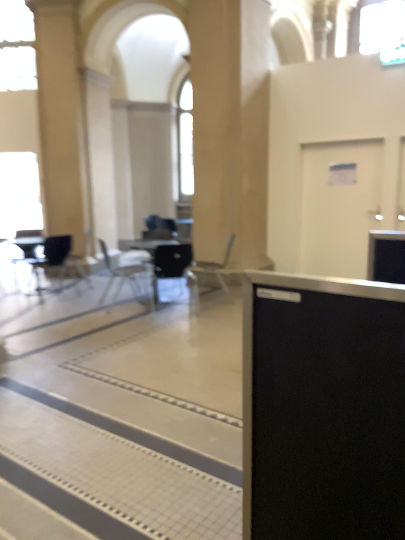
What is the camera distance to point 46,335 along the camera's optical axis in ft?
14.2

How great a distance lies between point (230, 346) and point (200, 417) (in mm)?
1284

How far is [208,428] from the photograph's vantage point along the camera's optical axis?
2.67 meters

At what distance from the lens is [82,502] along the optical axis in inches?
81.7

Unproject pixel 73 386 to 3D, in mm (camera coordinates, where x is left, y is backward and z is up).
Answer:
(925, -3270, -840)

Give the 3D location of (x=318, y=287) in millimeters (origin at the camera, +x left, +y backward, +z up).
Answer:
(-279, -1109, -45)

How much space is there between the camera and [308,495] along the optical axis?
4.00 ft

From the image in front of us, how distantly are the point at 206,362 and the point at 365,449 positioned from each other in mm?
2613

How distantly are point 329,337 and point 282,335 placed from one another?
0.12 metres

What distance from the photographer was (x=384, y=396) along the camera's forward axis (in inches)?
41.7

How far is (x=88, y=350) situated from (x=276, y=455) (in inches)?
118

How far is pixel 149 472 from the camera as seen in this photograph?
7.46ft

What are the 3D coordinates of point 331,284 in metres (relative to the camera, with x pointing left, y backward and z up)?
(-0.30, -1.09, -0.04)

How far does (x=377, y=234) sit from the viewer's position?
7.07 feet

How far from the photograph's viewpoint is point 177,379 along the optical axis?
337 cm

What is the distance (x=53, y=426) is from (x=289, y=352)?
2.04 m

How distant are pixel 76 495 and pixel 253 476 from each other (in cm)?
118

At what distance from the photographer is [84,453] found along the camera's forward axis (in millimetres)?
2441
